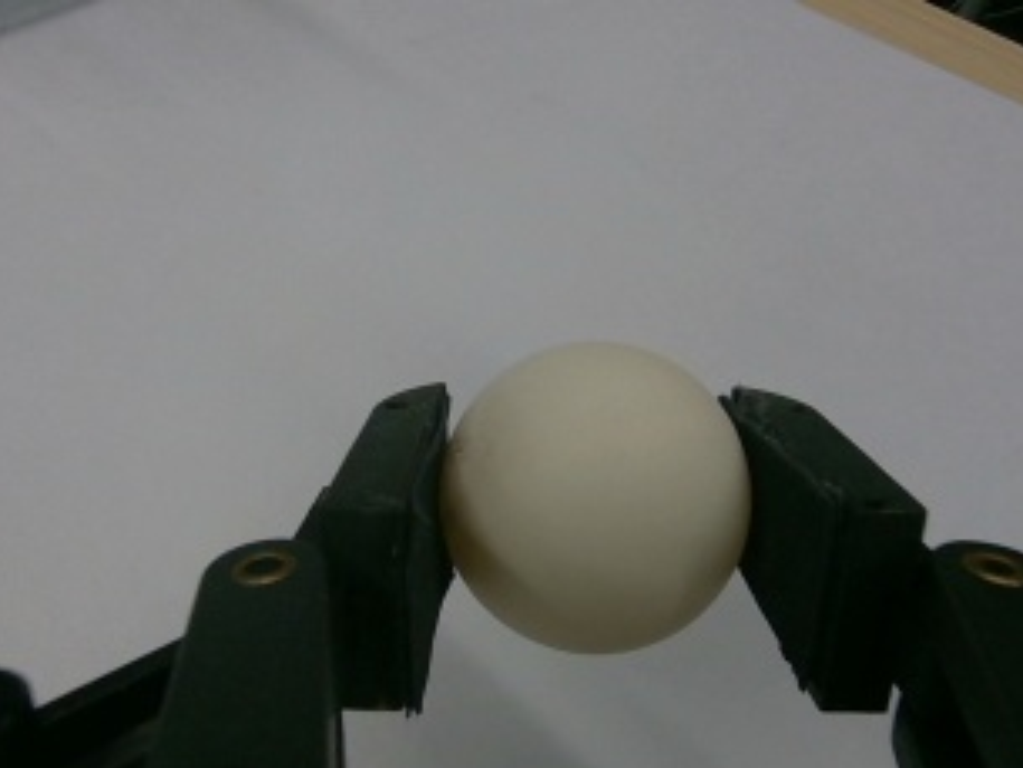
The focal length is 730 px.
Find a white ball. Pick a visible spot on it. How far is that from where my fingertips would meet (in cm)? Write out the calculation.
Where the fingertips would meet: at (586, 444), depth ≈ 11.2 cm
White ball: at (595, 491), depth ≈ 7.9 cm
Forward = object depth − fingertip depth = 7.9 − 11.2 = -3.3 cm
Right of the fingertips ≈ -0.2 cm
Down from the fingertips ≈ 0.3 cm
Total distance = √(forward² + right² + down²) = √((-3.3)² + (-0.2)² + 0.3²) = 3.3 cm
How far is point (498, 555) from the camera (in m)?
0.082
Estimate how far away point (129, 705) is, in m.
0.065
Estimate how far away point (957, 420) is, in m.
0.202
